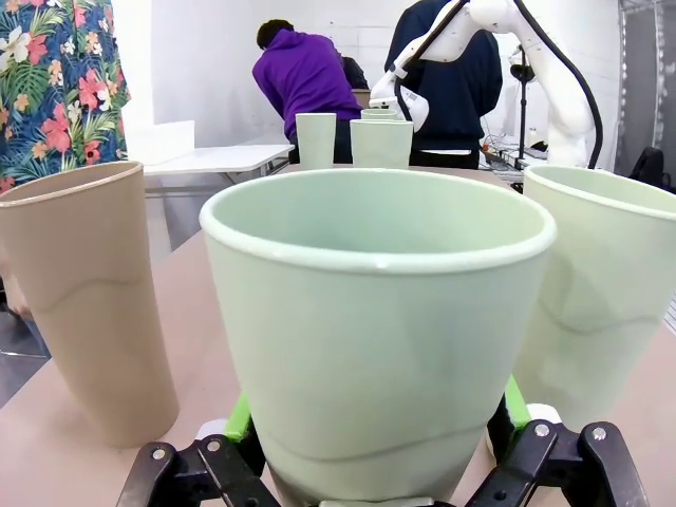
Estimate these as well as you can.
Estimate depth: the spot at pixel (232,130). Report lengths in m. Digits only. 2.79
Estimate depth: the spot at pixel (461,29). Report lengths in m. Digits only. 0.73
Estimate depth: the spot at pixel (503,163). Report lengths in m. Digits only. 2.23
Estimate depth: the spot at pixel (133,113). Report lengths in m. Digits only. 1.73
